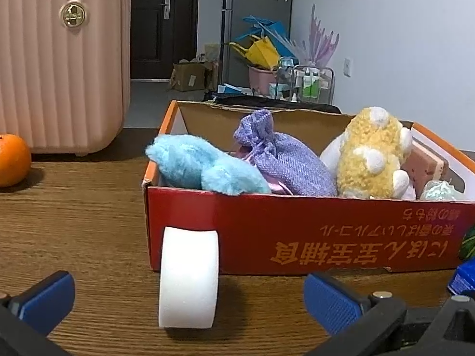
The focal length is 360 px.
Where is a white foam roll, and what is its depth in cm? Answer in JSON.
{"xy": [189, 278], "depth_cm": 18.3}
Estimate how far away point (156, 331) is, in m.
0.211
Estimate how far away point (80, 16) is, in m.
0.350
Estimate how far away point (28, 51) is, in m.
0.363
